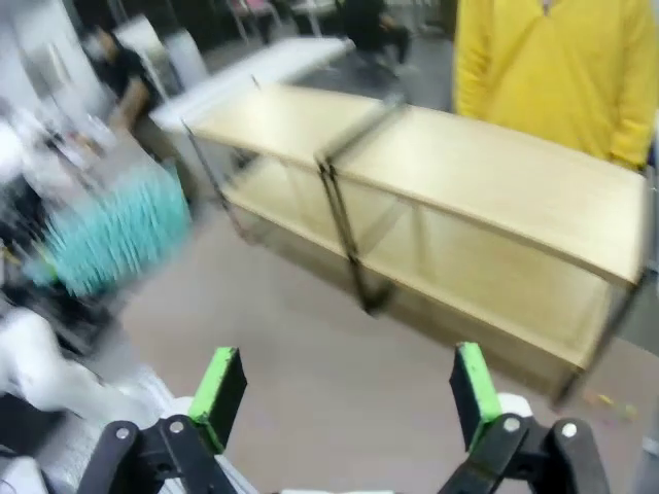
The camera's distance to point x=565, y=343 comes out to 42 cm.
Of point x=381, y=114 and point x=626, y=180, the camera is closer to point x=626, y=180.
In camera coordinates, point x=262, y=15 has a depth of 327 cm.
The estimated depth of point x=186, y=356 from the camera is 77 cm.
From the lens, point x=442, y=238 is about 63 cm away.
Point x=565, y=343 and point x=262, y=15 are 398 cm apart.
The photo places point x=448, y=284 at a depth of 55 cm.
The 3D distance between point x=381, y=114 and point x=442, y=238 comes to 24 cm.
